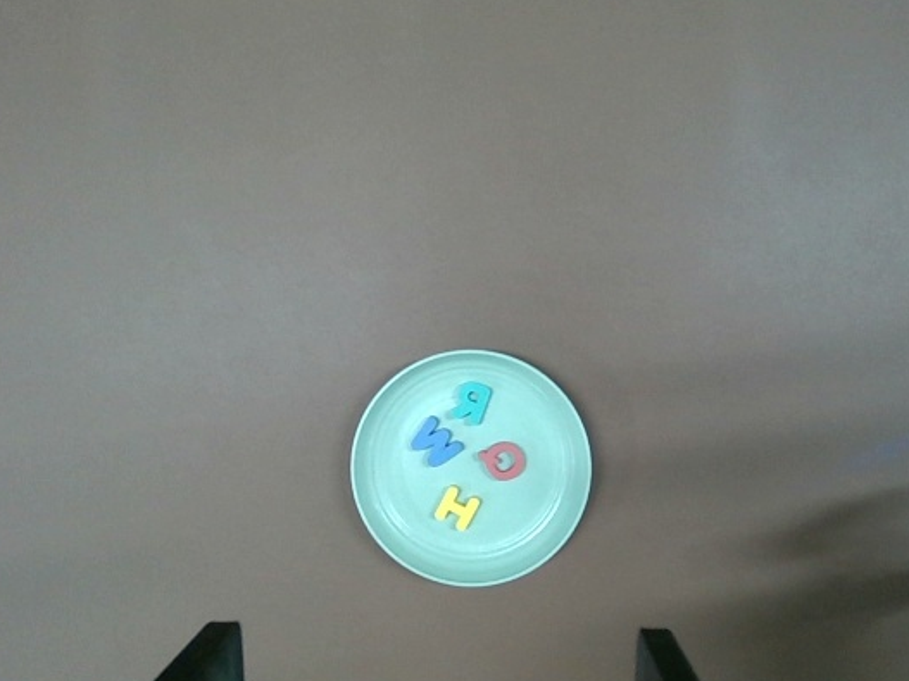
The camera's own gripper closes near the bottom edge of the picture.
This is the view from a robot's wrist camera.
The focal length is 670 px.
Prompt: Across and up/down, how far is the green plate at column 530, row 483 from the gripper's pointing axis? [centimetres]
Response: right by 5.0 centimetres, down by 3.8 centimetres

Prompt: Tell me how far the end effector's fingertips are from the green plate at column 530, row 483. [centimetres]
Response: about 41.5 centimetres

